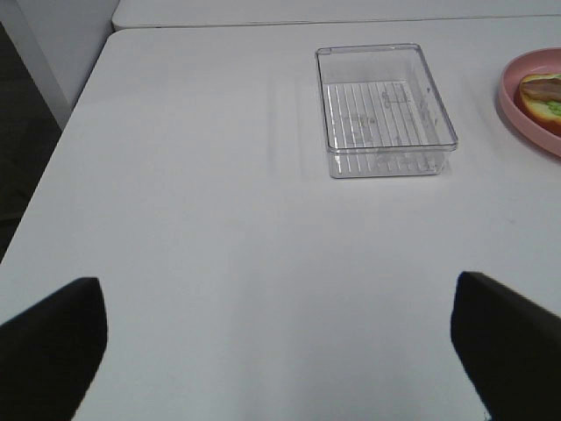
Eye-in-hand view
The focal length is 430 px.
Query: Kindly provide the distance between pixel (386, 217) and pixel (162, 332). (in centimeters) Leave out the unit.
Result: 24.0
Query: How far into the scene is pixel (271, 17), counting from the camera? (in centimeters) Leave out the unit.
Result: 71.1
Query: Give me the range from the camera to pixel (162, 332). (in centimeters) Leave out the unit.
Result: 37.2
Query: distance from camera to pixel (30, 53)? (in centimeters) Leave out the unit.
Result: 52.3
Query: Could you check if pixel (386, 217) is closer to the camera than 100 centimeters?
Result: yes
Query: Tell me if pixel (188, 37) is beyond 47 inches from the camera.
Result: no
